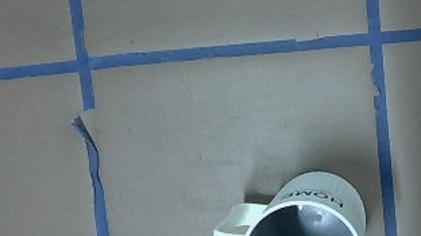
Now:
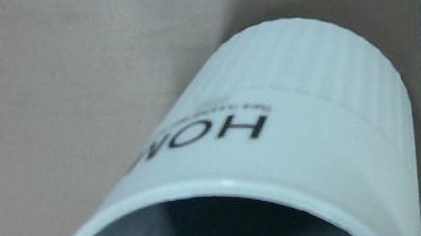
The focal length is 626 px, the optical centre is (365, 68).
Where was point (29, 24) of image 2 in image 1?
[210, 166]
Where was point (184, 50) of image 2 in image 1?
[276, 175]
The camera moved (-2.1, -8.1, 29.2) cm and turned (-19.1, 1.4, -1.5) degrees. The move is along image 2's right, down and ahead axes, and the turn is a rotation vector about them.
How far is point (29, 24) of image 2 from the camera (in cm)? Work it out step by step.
In image 1: (210, 166)
Lens distortion: small
With the camera's turn undone = (210, 166) rotated by (19.1, -1.4, 1.5) degrees = (193, -49)
Parallax in x = 193 - 29 = 164 px
Pixels from centre = 193 - 365 = -172 px
Depth = (focal length * move right - pixels from centre * move ahead) / parallax = (626 * (-2.1) - (-172) * 29.2) / 164 = (-1314.6 - (-5022.4)) / 164 = 3707.8 / 164 = 22.6 cm
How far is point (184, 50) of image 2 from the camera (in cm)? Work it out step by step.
In image 1: (276, 175)
Lens distortion: small
With the camera's turn undone = (276, 175) rotated by (19.1, -1.4, 1.5) degrees = (260, -38)
Parallax in y = -38 - 50 = -88 px
Pixels from centre = -38 - 68 = -106 px
Depth = (focal length * move down - pixels from centre * move ahead) / parallax = (626 * (-8.1) - (-106) * 29.2) / (-88) = (-5070.6 - (-3095.2)) / (-88) = -1975.4 / (-88) = 22.4 cm
